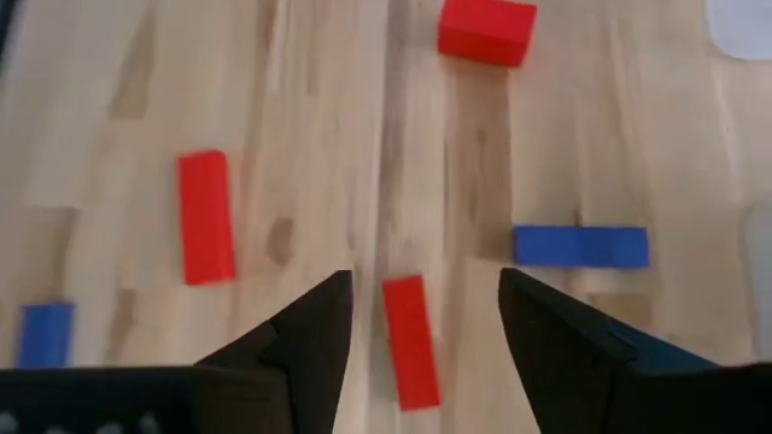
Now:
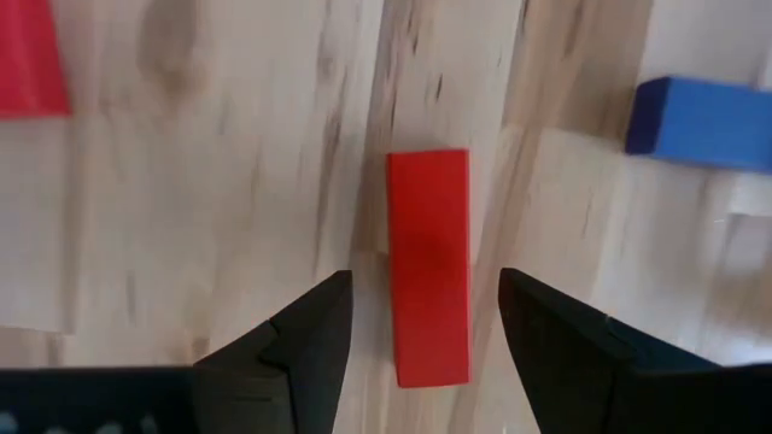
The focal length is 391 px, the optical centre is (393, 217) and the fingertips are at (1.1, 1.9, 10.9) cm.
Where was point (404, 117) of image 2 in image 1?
[392, 261]
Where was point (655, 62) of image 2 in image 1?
[519, 218]
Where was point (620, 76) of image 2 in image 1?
[503, 227]
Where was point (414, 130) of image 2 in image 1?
[397, 267]
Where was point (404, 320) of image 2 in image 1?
[399, 370]
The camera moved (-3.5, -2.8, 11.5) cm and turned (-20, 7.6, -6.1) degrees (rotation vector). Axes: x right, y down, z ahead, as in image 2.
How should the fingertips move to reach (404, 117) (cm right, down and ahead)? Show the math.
Same point in image 1: (392, 261)
Lens distortion: small
Without the rotation = (392, 261) rotated by (20, -7.6, 6.1) degrees = (341, 119)
Disparity in x = 341 - 404 = -63 px
Pixels from centre = 341 - 393 = -52 px
Depth = (focal length * move right - pixels from centre * move ahead) / disparity = (391 * (-3.5) - (-52) * 11.5) / (-63) = (-1368.5 - (-598)) / (-63) = -770.5 / (-63) = 12.2 cm
Right of the camera = (x - centre x) * depth / focal length = (404 - 393) * 12.2 / 391 = 0.3 cm
Down from the camera = (y - centre y) * depth / focal length = (117 - 217) * 12.2 / 391 = -3.1 cm
From the fingertips = (right, down, depth) - fingertips = (0.3, -3.1, 12.2) - (1.1, 1.9, 10.9) = (-0.8, -5.0, 1.3) cm
Between the fingers? no
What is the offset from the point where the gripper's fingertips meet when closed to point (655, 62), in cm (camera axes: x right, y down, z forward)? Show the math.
Same point in image 1: (519, 218)
Lens distortion: small
Without the rotation = (519, 218) rotated by (20, -7.6, 6.1) degrees = (475, 90)
Disparity in x = 475 - 655 = -180 px
Pixels from centre = 475 - 393 = 82 px
Depth = (focal length * move right - pixels from centre * move ahead) / disparity = (391 * (-3.5) - 82 * 11.5) / (-180) = (-1368.5 - 943) / (-180) = -2311.5 / (-180) = 12.8 cm
Right of the camera ~ 8.7 cm
Down from the camera ~ -5.2 cm
From the fingertips = (right, down, depth) - fingertips = (8.7, -5.2, 12.8) - (1.1, 1.9, 10.9) = (7.6, -7.1, 1.9) cm
Between the fingers? no
